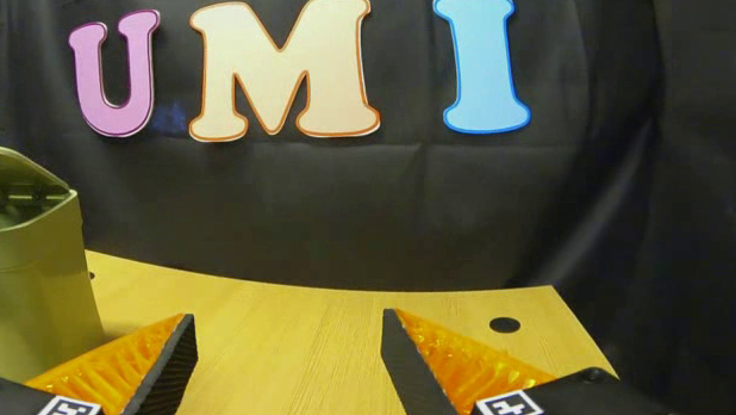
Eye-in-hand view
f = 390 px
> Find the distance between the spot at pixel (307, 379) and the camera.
19.0 inches.
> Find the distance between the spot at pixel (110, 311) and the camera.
20.9 inches.
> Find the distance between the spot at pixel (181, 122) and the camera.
26.4 inches.
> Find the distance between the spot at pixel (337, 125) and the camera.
26.5 inches.
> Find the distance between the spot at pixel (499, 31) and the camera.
24.5 inches.
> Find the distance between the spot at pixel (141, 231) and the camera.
28.9 inches.
